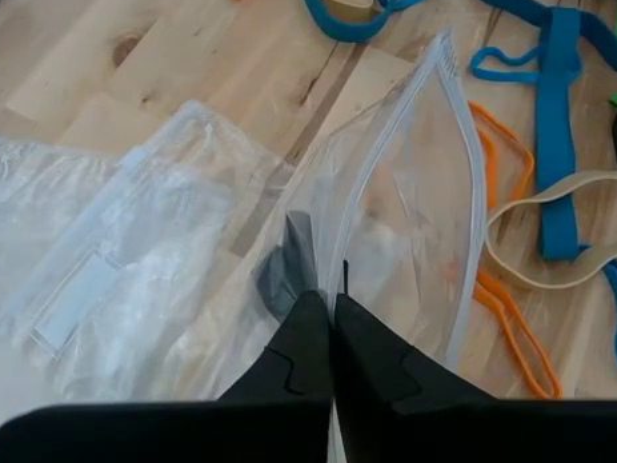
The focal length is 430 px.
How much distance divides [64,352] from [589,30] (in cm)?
37.2

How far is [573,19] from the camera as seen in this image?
0.28 metres

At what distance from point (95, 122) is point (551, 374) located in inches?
11.12

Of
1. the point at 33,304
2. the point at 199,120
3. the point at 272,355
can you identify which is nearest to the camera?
the point at 272,355

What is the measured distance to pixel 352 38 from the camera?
0.926ft

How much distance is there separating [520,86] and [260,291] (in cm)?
21.1

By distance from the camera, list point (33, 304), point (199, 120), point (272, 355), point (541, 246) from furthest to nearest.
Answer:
point (199, 120), point (541, 246), point (33, 304), point (272, 355)

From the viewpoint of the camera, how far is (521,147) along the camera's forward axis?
0.26 meters

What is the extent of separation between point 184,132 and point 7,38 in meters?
0.14

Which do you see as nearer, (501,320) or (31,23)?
(501,320)

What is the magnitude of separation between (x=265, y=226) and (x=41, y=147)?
0.452ft

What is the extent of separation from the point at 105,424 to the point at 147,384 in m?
0.18

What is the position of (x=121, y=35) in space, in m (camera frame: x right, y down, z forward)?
(-0.121, -0.127, 0.275)

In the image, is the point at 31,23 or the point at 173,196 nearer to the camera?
the point at 173,196

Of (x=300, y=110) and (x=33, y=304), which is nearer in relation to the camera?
(x=33, y=304)

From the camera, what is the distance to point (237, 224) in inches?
9.17

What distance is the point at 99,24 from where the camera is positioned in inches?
10.90

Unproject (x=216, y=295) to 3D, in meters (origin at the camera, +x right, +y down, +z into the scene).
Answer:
(-0.047, 0.033, 0.218)

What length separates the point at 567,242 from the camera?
0.748 feet

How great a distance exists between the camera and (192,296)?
0.22m

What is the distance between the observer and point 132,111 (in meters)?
0.26

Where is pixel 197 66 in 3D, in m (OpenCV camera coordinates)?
(-0.070, -0.104, 0.270)

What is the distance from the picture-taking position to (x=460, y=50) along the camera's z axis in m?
0.29
